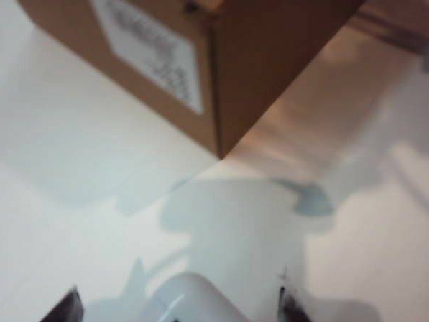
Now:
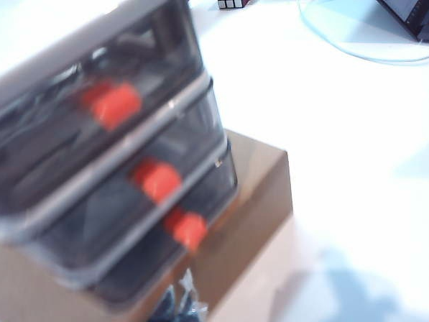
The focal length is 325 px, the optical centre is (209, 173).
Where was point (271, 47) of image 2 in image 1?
out of view
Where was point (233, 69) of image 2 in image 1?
out of view
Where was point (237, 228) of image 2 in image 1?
out of view
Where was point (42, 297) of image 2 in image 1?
out of view
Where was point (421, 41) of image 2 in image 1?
out of view
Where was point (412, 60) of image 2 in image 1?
out of view
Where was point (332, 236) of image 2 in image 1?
out of view
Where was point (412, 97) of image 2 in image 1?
out of view
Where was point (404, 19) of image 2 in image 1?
out of view
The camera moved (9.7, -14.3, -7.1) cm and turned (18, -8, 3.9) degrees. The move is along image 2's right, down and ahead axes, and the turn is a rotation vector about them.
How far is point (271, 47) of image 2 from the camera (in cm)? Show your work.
Same point in image 1: out of view, so can't triangulate
Depth ≈ 54.3 cm
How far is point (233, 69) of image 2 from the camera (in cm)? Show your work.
Same point in image 1: out of view, so can't triangulate
Depth ≈ 52.4 cm
